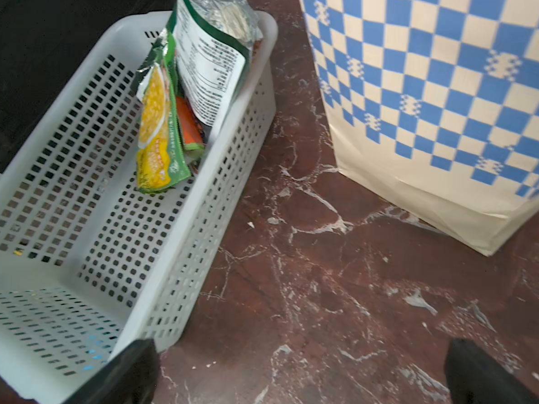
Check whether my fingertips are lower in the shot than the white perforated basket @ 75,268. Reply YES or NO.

YES

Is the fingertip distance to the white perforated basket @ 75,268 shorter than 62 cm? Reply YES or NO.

YES

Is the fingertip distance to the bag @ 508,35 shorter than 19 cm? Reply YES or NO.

YES

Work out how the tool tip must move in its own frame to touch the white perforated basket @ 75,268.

28.2 cm left, then 17.5 cm down, then 23.0 cm forward

